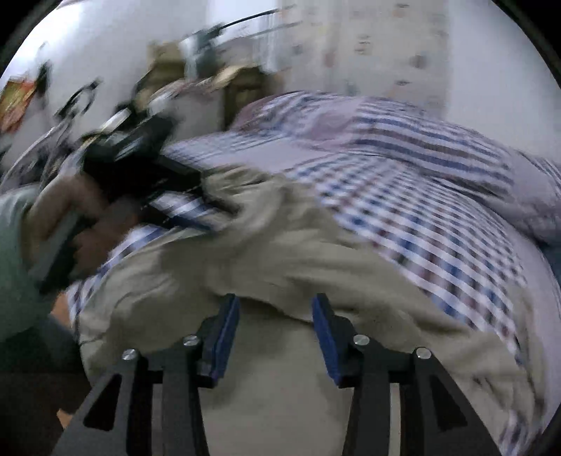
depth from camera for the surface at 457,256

Roughly 269 mm.

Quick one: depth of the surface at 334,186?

Roughly 453 mm.

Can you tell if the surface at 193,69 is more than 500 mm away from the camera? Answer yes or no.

Yes.

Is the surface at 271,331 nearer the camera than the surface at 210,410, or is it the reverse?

The surface at 210,410.

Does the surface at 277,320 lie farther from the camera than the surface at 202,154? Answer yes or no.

No.

